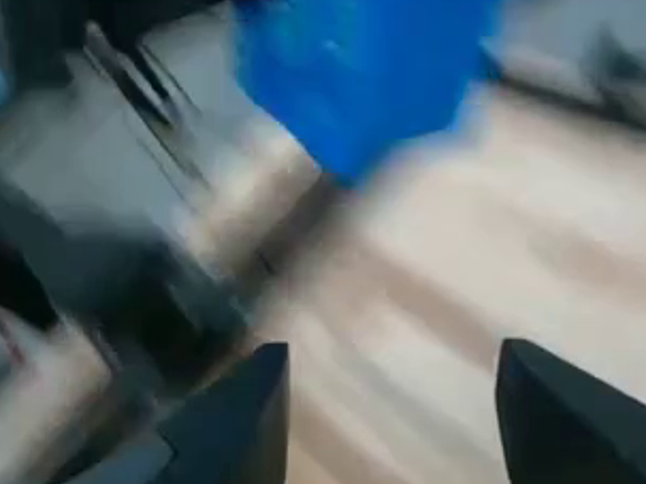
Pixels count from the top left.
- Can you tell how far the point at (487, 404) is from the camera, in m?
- 0.50 m
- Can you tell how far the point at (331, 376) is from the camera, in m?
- 0.58 m
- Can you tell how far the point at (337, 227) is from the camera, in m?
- 0.68 m
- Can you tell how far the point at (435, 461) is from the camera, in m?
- 0.50 m
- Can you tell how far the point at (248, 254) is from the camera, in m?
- 0.72 m
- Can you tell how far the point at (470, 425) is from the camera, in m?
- 0.50 m
